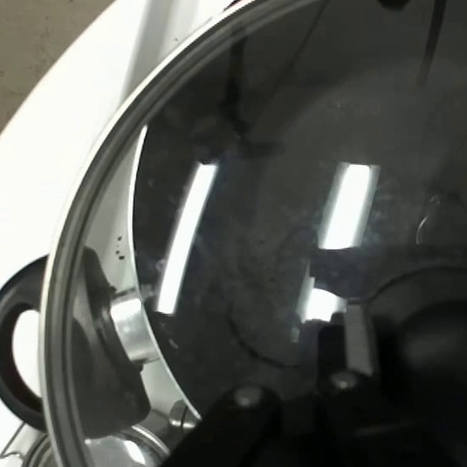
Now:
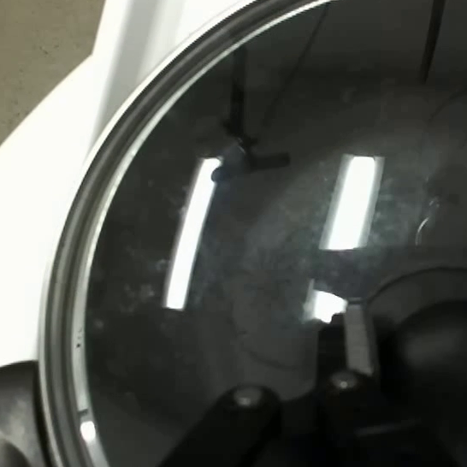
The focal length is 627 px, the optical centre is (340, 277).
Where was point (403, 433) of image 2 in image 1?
on the gripper
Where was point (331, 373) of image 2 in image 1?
on the gripper
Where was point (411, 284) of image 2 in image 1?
moved
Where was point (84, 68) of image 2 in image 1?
[120, 3]
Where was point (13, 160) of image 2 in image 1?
[56, 87]
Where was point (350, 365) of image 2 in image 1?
on the gripper
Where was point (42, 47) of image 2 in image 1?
out of view
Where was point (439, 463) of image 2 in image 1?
on the gripper
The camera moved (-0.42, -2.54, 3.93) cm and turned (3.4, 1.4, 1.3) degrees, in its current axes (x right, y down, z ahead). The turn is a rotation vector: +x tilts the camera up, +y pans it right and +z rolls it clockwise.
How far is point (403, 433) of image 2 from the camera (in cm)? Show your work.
Match in image 1: it moves with the camera, so can't triangulate
Depth by eye: about 10.2 cm
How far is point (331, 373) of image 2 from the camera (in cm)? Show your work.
Match in image 1: it moves with the camera, so can't triangulate
Depth by eye: about 13.2 cm
